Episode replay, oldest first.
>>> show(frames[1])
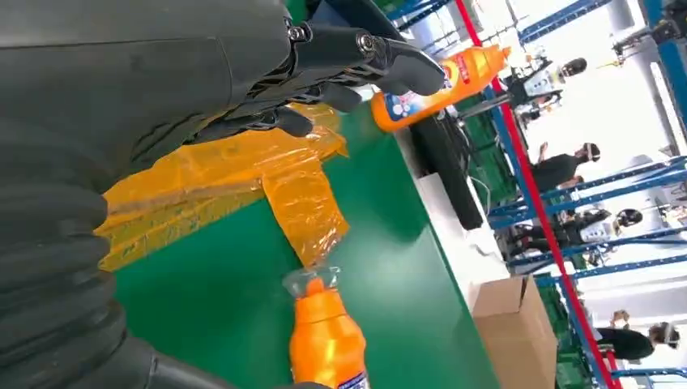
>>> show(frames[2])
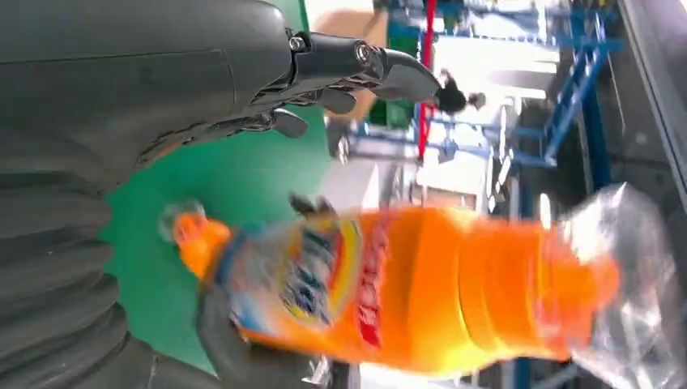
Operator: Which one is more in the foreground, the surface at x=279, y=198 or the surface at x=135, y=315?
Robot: The surface at x=135, y=315 is closest.
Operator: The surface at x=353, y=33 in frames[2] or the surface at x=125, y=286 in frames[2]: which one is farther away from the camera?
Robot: That's the surface at x=353, y=33 in frames[2].
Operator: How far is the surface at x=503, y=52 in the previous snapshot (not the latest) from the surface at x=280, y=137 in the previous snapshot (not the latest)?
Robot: Close to 414 millimetres.
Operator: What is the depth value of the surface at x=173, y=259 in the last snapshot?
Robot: 505 millimetres.
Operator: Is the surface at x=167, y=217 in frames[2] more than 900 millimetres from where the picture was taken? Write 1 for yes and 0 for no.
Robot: 0
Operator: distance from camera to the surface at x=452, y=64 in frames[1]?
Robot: Approximately 618 millimetres.
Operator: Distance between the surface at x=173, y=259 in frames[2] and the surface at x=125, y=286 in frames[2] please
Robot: Approximately 81 millimetres.
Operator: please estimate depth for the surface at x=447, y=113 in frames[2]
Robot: It's about 3091 millimetres away.
